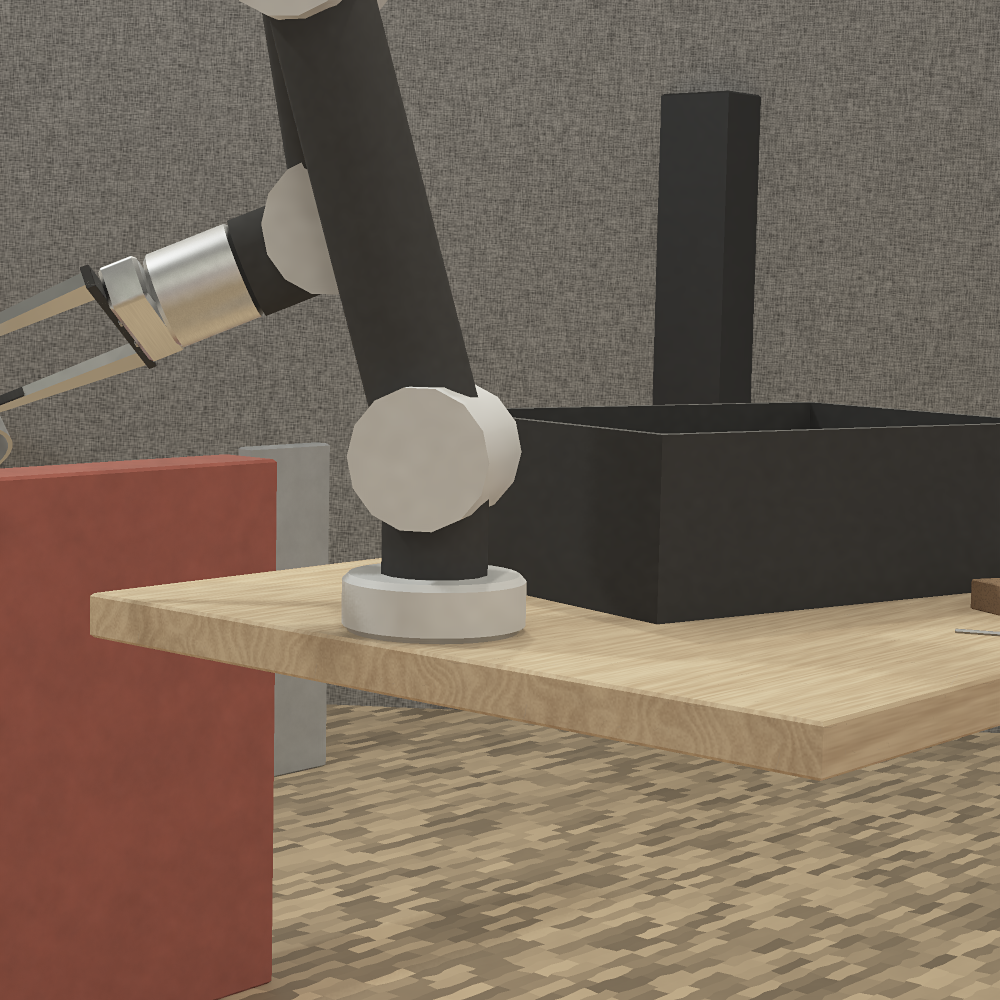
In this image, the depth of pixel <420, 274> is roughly one hundred twenty-four centimetres.
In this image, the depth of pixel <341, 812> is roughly three hundred seventy-four centimetres.
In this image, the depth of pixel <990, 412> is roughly four hundred forty-eight centimetres.
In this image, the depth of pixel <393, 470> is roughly one hundred twenty-three centimetres.
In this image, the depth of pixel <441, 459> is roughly one hundred twenty-two centimetres.
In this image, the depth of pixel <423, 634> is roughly one hundred twenty-two centimetres.
